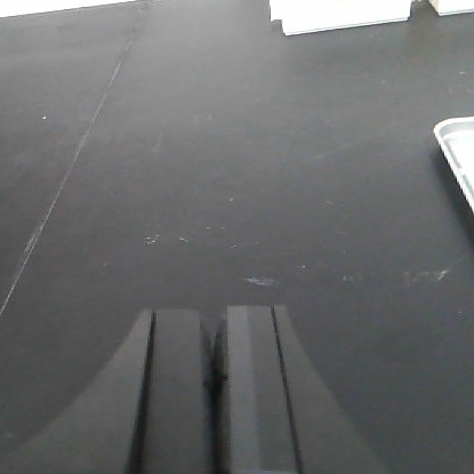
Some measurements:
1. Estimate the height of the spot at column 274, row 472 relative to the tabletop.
147 mm
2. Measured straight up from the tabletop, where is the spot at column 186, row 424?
144 mm
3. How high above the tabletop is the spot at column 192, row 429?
144 mm
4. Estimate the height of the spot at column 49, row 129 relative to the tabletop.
0 mm
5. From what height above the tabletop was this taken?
215 mm
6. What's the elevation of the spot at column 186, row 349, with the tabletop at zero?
139 mm
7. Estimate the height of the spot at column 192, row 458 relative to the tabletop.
146 mm
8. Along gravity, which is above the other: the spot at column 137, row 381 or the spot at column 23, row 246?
the spot at column 137, row 381
